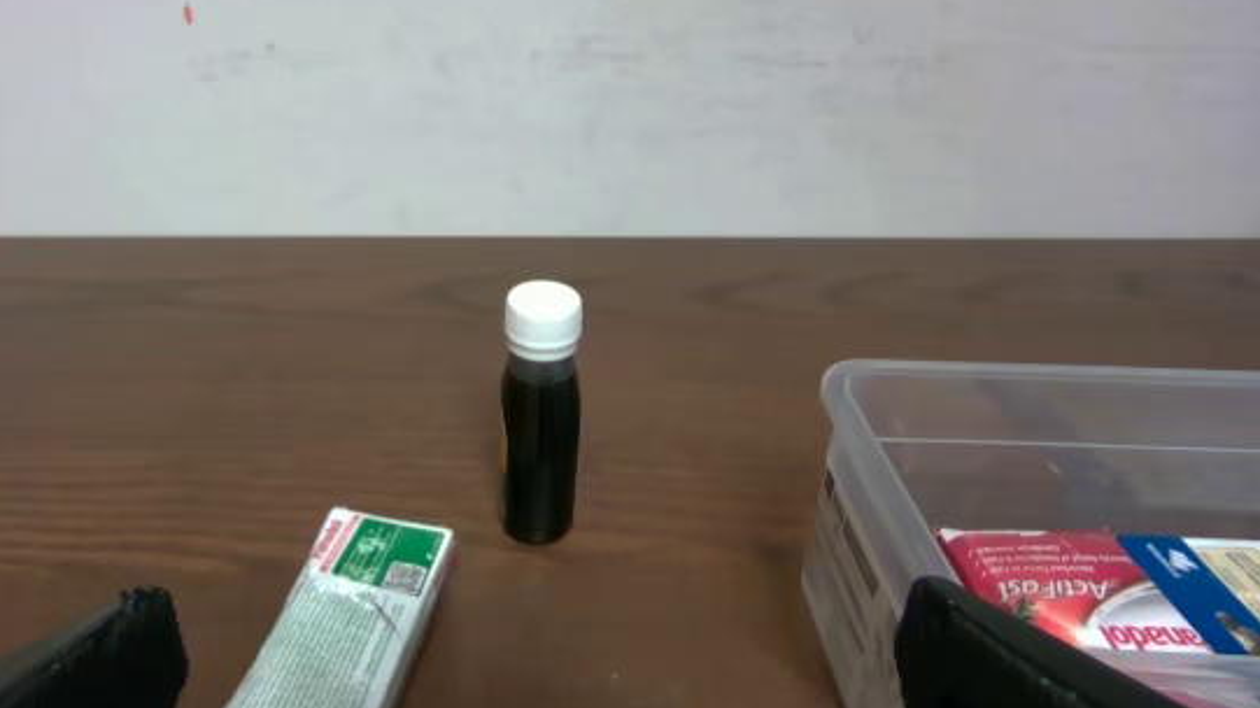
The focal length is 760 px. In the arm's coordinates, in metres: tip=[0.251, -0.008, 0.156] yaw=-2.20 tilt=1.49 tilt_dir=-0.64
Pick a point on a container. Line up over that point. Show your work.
Container: at (979, 445)
Going straight down, the gripper lands: below the picture
Offset right in the picture ~ 0.183 m
Offset up in the picture ~ 0.169 m
Picture right, in the arm's axes = (cos(yaw), sin(yaw)) = (cos(-2.20), sin(-2.20)) = (-0.589, -0.808)
Picture up, in the arm's axes = (-sin(yaw), cos(yaw)) = (0.808, -0.589)
Move = offset right * picture right + offset up * picture up = 0.183 * (-0.589, -0.808) + 0.169 * (0.808, -0.589) = (0.029, -0.247) m
New position = tip + move = (0.251, -0.008) + (0.029, -0.247) = (0.280, -0.255) m
Length of the move = sqrt(0.029**2 + (-0.247)**2) = 0.249 m
Lined up before moving (within 0.02 m)? 0.249 >= 0.02, so no
